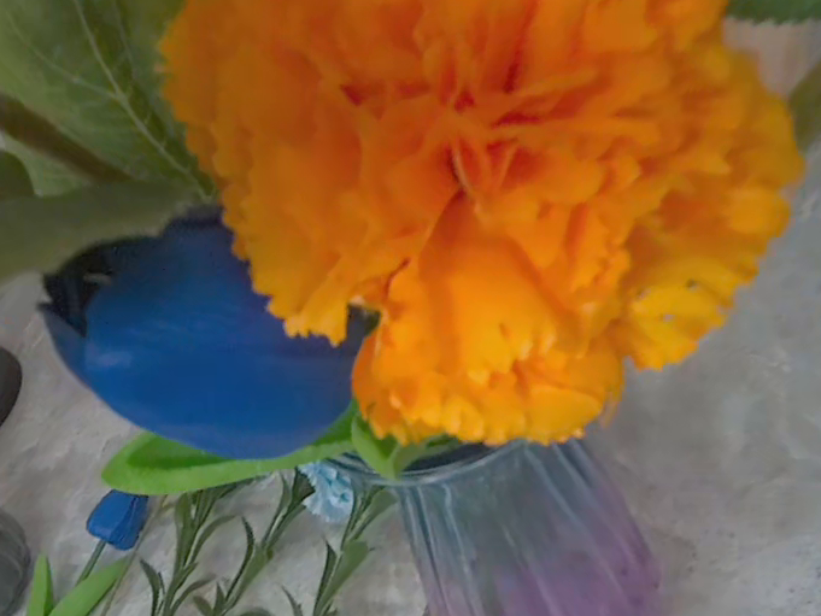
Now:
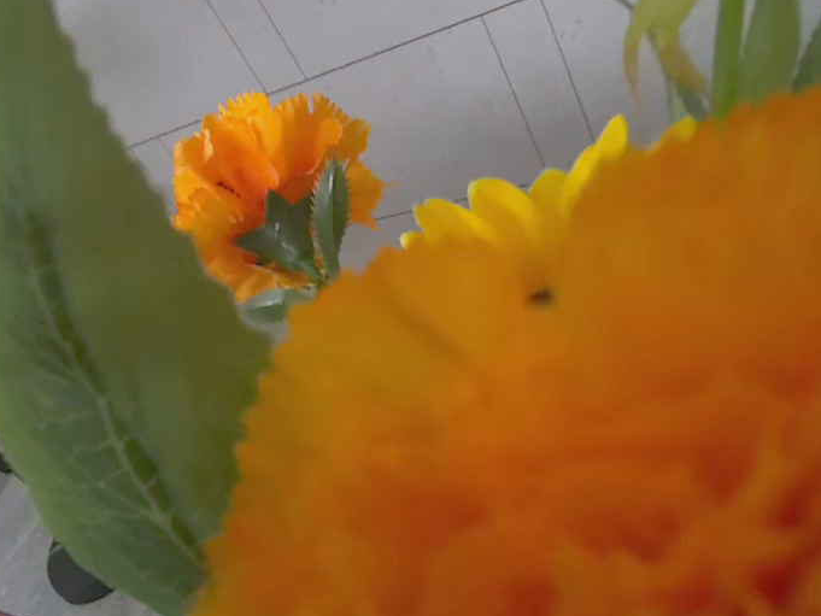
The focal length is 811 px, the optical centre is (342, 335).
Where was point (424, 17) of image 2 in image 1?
out of view
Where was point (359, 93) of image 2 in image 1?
out of view
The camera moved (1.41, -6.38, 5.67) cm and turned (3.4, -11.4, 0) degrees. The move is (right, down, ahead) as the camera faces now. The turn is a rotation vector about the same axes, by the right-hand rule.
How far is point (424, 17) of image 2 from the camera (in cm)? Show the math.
In image 1: out of view, so can't triangulate
Estimated depth ≈ 50.3 cm
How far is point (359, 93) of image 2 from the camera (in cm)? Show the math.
In image 1: out of view, so can't triangulate
Estimated depth ≈ 56.5 cm
